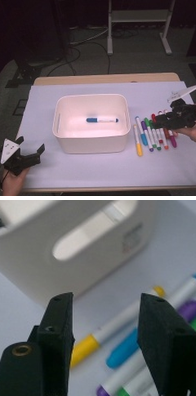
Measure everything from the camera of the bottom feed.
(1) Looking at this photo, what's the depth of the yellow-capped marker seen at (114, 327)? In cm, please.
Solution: 24.6 cm from the camera.
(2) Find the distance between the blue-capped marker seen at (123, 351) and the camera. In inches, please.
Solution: Somewhere near 9.2 in.
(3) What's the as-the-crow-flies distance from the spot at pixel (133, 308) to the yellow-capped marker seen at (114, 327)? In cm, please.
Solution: I get 2.9 cm.
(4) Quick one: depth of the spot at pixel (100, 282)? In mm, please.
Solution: Its depth is about 281 mm.
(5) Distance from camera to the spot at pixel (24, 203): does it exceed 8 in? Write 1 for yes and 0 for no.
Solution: 1
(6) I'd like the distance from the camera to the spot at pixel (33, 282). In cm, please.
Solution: Around 20.4 cm.
